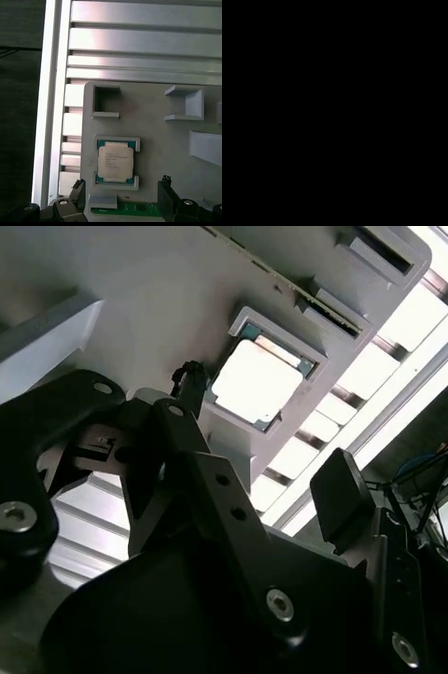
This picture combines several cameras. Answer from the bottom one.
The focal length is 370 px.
The Euclidean distance from pixel <411, 499> to the cpu @ <258, 383> measures 124 cm.
Of pixel <411, 499> and pixel <284, 388>, the camera is closer to pixel <284, 388>.
From where the picture was taken, the cpu @ <258, 383> is about 21 cm away.
Judging by eye, pixel <358, 509> is 13 cm from the camera.
Ranking pixel <341, 349> and pixel <321, 503> by depth, the farther comes out as pixel <341, 349>.
